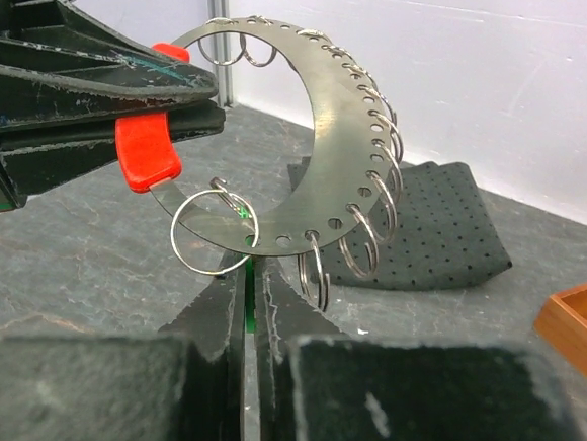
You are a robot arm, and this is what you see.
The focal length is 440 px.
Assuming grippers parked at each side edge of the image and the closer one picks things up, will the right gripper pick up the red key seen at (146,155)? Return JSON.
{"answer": "no"}
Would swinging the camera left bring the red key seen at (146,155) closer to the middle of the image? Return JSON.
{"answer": "yes"}
